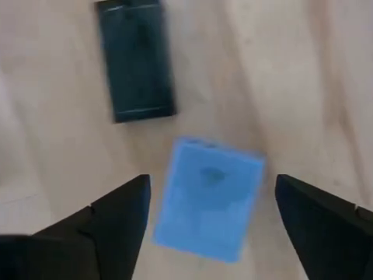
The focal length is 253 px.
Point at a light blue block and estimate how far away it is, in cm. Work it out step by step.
Location: (207, 198)
Edge pixels: (195, 254), (222, 145)
Apparent span = sqrt((222 - 195)^2 + (254 - 145)^2) = 112 px
Actual span ≈ 5.2 cm
Depth = focal length * actual span / apparent span = 253 * 5.2 / 112 = 11.7 cm
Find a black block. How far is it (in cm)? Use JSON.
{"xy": [136, 69], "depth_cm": 11.9}
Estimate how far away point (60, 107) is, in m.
0.140
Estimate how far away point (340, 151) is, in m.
0.135
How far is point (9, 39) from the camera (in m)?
0.137
